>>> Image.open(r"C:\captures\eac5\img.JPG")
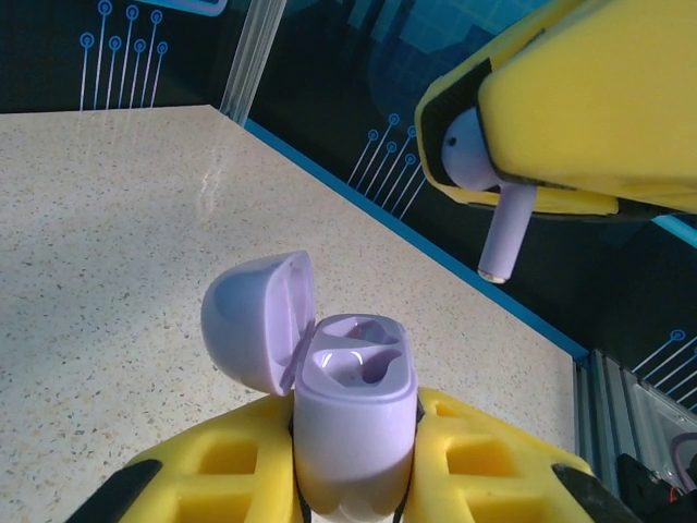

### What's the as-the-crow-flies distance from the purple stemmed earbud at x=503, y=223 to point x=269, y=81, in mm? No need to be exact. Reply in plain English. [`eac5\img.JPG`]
About 752 mm apart.

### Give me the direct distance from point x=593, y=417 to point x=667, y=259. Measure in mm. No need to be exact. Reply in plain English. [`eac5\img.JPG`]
Around 242 mm.

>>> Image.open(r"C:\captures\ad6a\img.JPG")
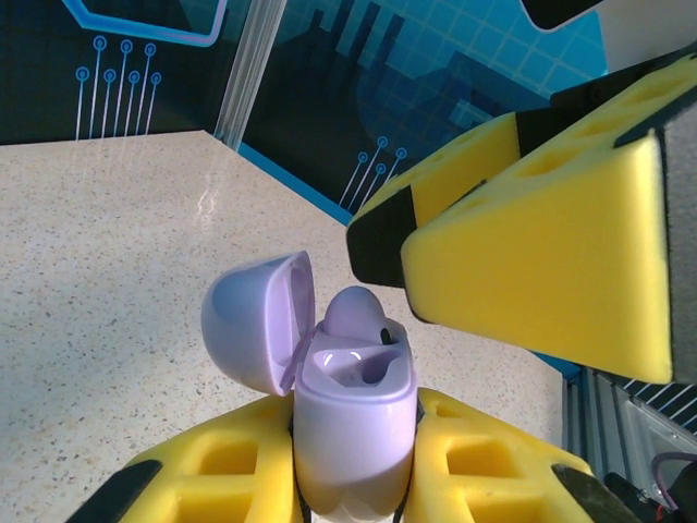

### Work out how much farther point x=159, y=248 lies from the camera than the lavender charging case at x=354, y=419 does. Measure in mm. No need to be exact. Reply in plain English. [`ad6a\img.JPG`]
It's 392 mm farther away.

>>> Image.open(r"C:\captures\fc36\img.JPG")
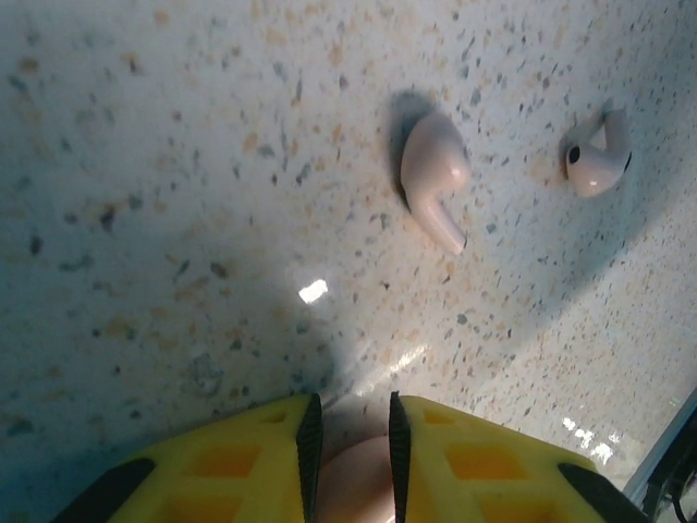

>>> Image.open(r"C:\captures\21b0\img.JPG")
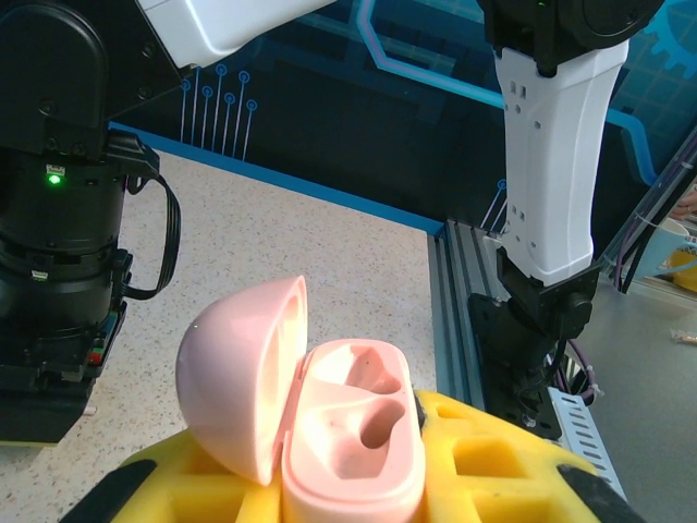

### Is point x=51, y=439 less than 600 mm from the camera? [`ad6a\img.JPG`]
Yes

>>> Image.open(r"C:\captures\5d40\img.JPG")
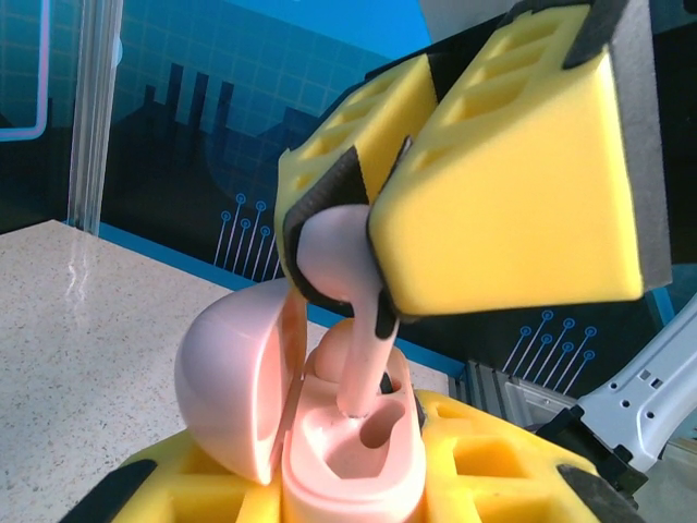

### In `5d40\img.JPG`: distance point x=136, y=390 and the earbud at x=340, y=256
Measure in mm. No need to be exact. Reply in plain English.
Around 470 mm, point to point.

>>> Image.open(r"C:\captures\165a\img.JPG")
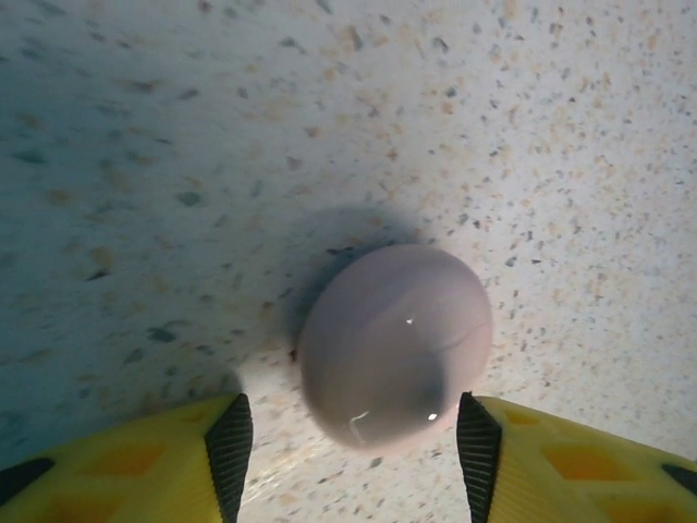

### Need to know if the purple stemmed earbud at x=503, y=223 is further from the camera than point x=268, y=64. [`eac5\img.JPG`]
No

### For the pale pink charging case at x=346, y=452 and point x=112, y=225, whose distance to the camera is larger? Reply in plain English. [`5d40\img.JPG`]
Point x=112, y=225 is deeper.

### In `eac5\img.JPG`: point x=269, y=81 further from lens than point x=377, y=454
Yes

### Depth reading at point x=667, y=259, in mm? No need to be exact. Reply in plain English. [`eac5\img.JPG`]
Depth: 570 mm.

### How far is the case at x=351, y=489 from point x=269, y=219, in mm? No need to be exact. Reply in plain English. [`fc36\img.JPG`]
59 mm

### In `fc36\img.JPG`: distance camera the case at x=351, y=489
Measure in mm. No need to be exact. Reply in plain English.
It's roughly 89 mm from the lens.

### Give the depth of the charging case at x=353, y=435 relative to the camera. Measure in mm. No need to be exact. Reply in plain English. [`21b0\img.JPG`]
The camera is 67 mm from the charging case at x=353, y=435.

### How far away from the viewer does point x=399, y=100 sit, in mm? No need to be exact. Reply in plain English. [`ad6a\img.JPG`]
657 mm.

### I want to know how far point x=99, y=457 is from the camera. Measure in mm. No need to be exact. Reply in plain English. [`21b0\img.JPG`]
Estimated at 283 mm.

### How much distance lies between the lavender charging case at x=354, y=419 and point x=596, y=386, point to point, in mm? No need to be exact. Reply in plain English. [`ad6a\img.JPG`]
Best guess: 681 mm.

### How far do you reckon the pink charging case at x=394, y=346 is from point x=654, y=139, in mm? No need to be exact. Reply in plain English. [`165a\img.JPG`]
Around 133 mm, point to point.

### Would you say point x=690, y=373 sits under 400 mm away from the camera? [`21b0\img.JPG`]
No

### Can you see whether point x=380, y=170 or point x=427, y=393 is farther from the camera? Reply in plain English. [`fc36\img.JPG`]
Point x=427, y=393 is the more distant one.

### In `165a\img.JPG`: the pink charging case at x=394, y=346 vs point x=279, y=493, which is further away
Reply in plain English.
Point x=279, y=493 sits farther back.

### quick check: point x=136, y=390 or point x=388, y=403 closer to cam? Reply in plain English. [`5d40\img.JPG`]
Point x=388, y=403 is closer.

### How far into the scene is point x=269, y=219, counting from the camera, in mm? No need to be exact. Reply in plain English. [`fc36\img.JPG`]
Roughly 74 mm.

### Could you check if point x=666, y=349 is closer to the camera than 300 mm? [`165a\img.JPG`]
Yes

